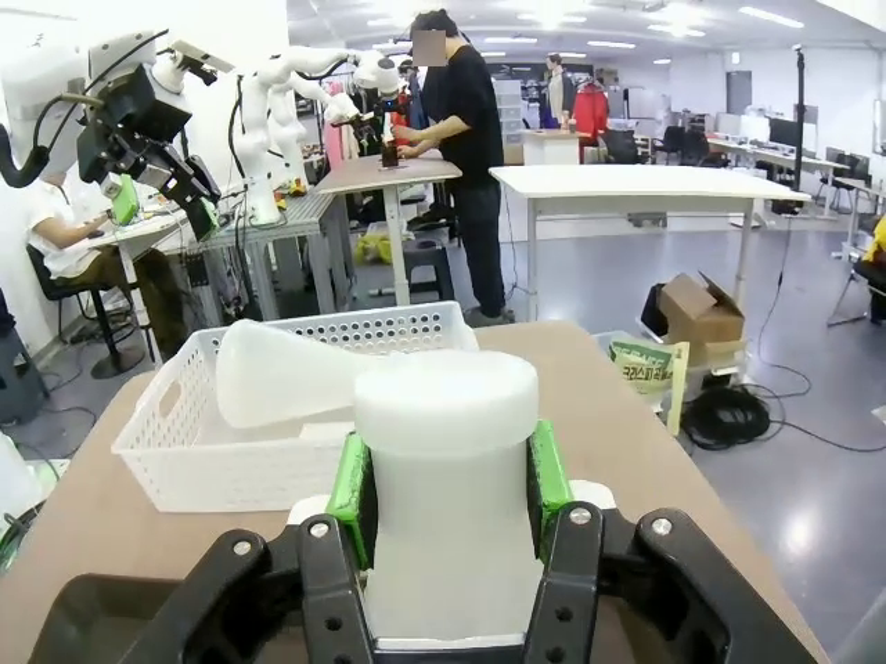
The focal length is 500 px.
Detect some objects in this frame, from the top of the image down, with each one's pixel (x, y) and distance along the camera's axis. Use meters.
computer monitor: [752, 127], 5.344 m
computer monitor: [782, 132], 4.960 m
black office chair: [672, 143], 5.887 m
white table: [546, 145], 4.823 m
black office chair: [622, 148], 5.066 m
black office chair: [697, 150], 5.712 m
white table: [773, 157], 4.904 m
black office chair: [852, 161], 4.312 m
white table: [366, 173], 2.171 m
white table: [551, 192], 1.479 m
white table: [133, 241], 2.021 m
white table: [850, 251], 3.337 m
black stool: [421, 252], 2.563 m
cardboard box: [703, 316], 1.753 m
black office chair: [118, 361], 2.537 m
black stool: [24, 390], 2.101 m
white plastic basket: [177, 444], 0.413 m
dark brown tray: [94, 619], 0.248 m

